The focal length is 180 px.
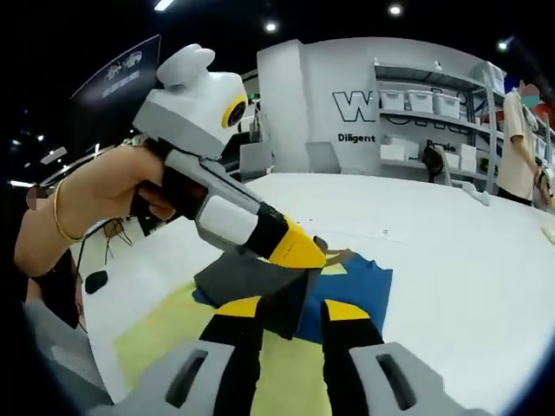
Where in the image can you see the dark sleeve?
(251, 282)

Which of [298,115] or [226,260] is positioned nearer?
[226,260]

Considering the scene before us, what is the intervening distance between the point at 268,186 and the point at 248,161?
1.562 m

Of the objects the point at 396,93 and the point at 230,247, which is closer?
the point at 230,247

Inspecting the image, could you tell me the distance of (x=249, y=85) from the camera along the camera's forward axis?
288.6 cm

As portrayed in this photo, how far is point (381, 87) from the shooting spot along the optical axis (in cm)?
170.6

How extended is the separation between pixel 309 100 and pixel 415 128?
5.028 ft

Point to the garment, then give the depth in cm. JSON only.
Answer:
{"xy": [355, 279], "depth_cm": 27.6}

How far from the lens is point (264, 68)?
81.20 inches

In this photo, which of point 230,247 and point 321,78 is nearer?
point 230,247

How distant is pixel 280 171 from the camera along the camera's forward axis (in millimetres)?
2614

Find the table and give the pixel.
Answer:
(451,251)

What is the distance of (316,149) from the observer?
75.16 inches

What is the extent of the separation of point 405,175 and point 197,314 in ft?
7.897

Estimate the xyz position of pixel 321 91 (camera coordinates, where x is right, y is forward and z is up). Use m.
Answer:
(0.473, 2.141, 1.807)

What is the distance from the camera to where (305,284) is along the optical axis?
0.136 metres

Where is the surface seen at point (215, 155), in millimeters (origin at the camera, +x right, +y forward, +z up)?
(-59, 134, 50)

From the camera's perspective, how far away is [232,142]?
332.4cm

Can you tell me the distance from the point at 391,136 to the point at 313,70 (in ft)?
4.876

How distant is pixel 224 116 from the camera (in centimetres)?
10.5
